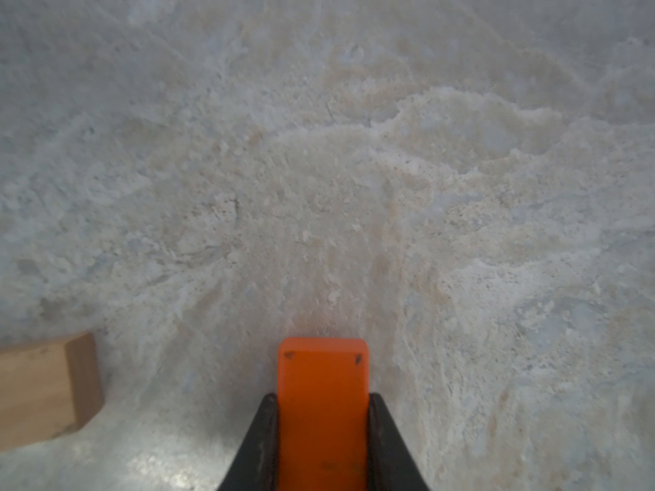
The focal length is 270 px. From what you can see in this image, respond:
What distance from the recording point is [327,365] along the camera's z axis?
88mm

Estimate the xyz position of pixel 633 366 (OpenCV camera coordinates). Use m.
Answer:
(0.158, 0.058, 0.143)

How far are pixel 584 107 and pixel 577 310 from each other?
0.091m

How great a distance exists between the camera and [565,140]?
13.2cm

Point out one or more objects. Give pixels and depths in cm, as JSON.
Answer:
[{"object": "held orange block", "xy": [322, 383], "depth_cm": 8.7}]

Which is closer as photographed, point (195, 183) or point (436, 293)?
point (195, 183)

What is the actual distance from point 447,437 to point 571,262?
97 millimetres

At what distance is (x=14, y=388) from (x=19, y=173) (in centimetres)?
5.9

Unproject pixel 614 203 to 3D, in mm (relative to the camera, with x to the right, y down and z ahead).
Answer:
(143, -20, 139)

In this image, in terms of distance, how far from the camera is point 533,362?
12.8 cm

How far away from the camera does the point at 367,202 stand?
109mm

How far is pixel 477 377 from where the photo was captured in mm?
121

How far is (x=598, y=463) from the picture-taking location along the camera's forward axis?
0.452ft

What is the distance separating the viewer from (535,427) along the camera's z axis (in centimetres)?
12.9

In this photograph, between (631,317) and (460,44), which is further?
(631,317)

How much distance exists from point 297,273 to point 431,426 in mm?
84

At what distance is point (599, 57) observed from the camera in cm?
13.6

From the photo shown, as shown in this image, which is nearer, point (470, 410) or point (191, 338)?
point (191, 338)
